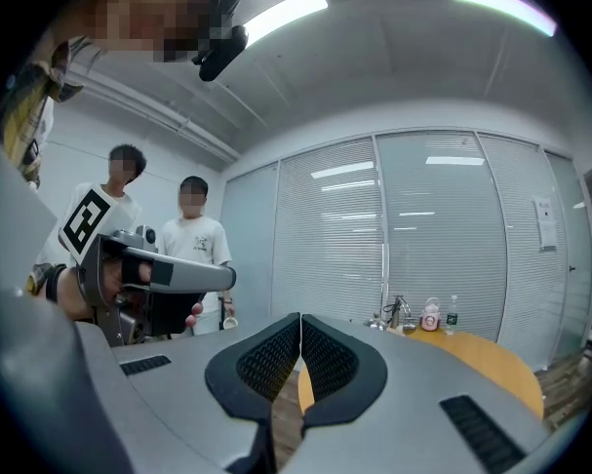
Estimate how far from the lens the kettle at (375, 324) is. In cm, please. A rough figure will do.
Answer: 45 cm
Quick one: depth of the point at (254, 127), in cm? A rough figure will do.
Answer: 214 cm
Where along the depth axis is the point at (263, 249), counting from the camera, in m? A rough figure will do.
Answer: 1.58 m
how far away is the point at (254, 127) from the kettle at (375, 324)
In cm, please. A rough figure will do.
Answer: 295 cm
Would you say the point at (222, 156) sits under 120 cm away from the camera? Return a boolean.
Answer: false
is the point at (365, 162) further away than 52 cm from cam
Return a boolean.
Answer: true
